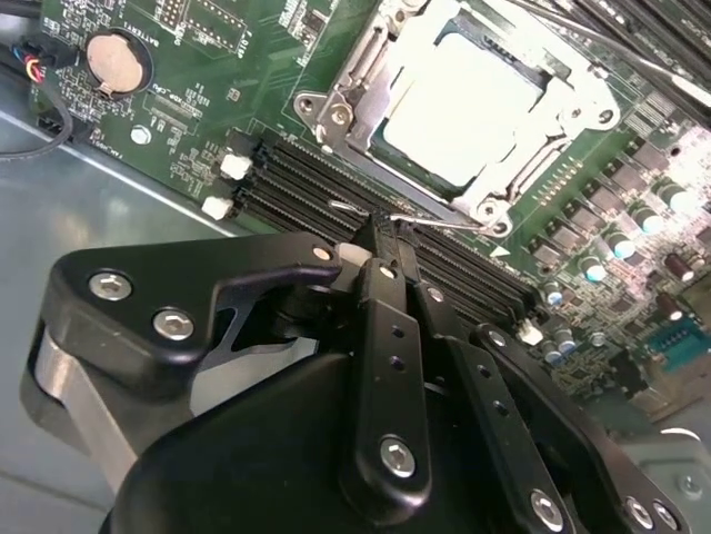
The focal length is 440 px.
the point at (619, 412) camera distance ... 22.0 centimetres
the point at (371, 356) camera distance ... 8.1 centimetres
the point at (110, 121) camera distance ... 17.5 centimetres
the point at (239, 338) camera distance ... 10.2 centimetres
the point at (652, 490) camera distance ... 8.5 centimetres
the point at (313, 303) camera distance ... 10.9 centimetres
